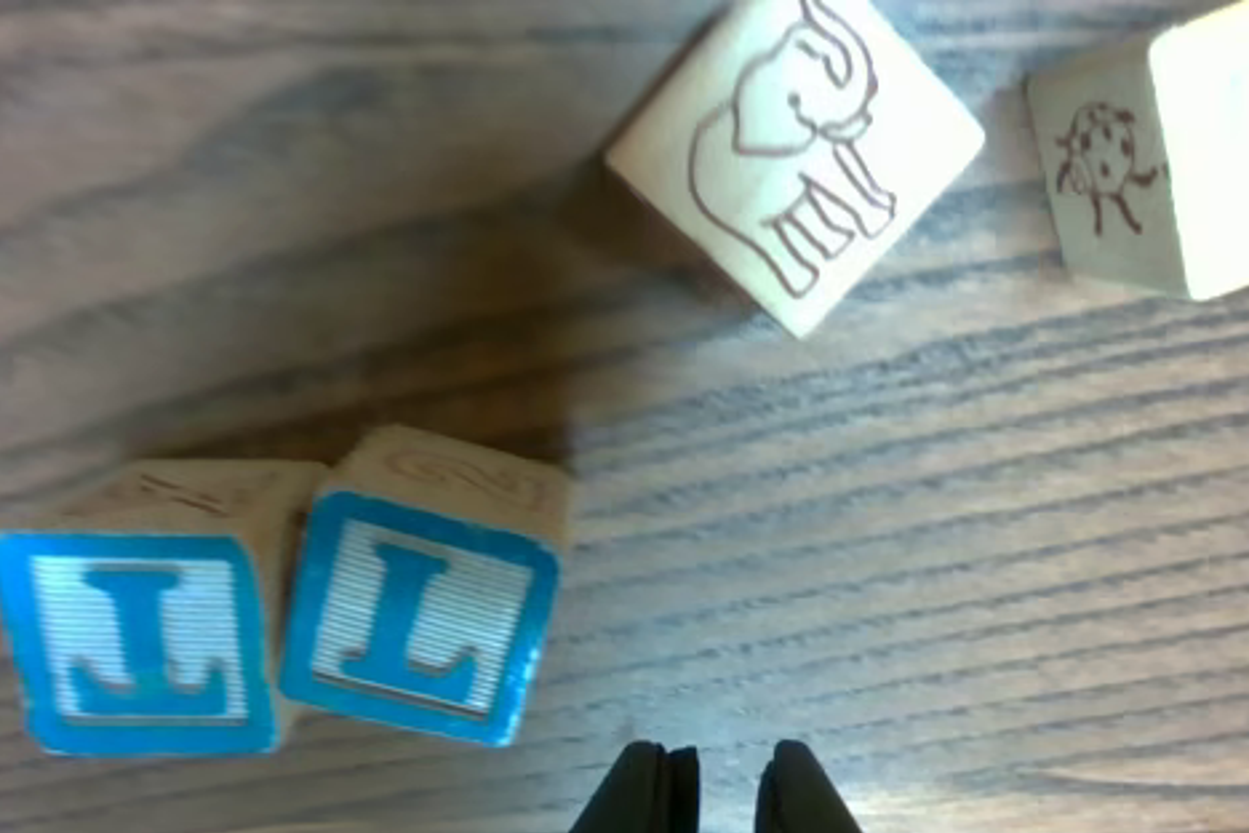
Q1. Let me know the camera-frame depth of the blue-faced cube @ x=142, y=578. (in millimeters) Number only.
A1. 101

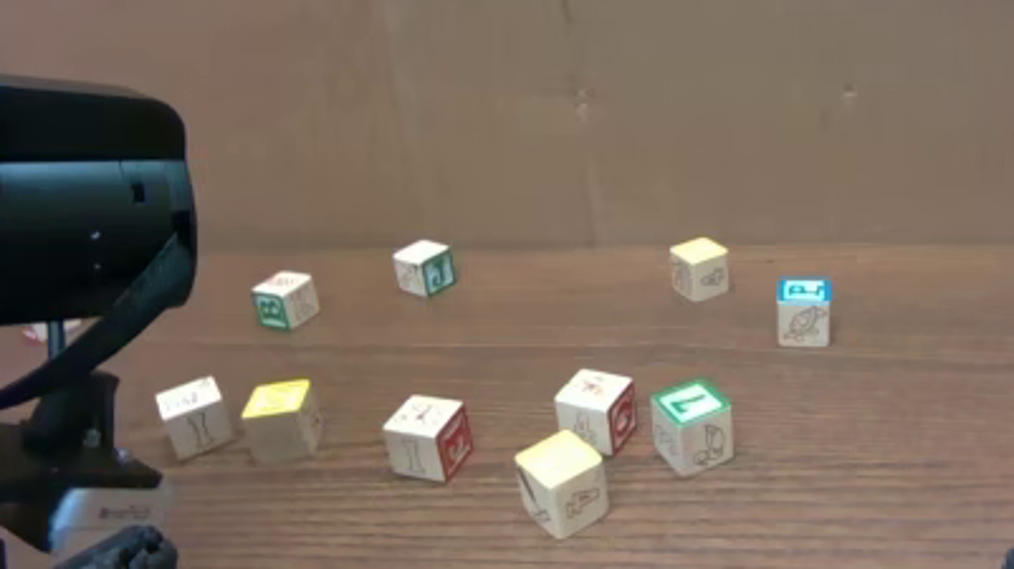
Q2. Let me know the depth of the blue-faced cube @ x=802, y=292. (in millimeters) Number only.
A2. 480

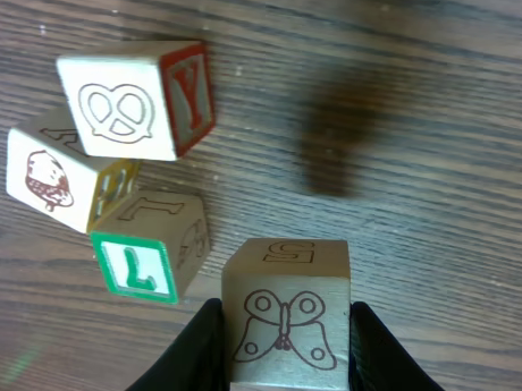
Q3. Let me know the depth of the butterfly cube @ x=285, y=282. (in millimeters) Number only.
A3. 85

